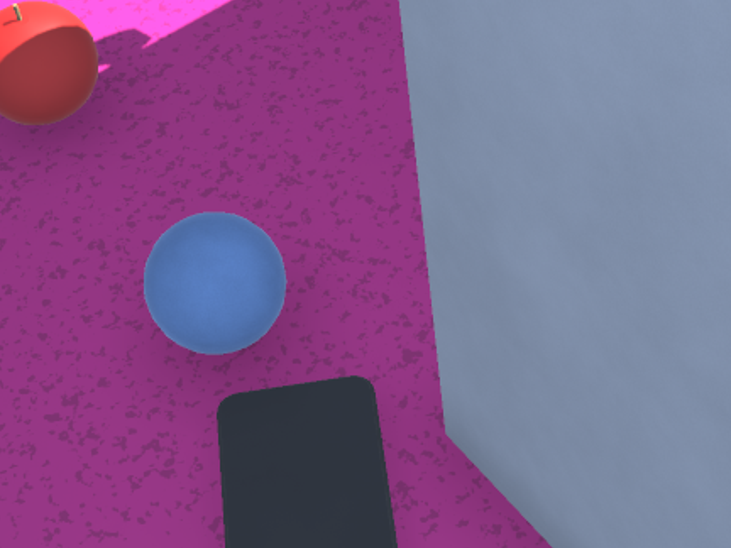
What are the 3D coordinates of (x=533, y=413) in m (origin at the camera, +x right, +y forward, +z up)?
(0.064, 0.589, -0.053)

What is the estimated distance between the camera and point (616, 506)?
1.865 ft

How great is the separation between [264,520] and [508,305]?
17.4 cm

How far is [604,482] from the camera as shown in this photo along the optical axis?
566 mm

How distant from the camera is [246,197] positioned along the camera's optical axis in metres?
0.798

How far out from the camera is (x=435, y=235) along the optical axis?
57.8 cm

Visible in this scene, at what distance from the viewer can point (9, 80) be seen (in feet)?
2.635

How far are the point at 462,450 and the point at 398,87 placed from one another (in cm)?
23.7

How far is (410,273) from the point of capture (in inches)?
29.71

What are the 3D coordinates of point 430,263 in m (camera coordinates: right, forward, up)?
(0.025, 0.597, 0.004)

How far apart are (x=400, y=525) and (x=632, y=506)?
13.9 cm

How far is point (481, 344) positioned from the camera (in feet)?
1.960

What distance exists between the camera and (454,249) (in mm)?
570

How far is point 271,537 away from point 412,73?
0.770 feet
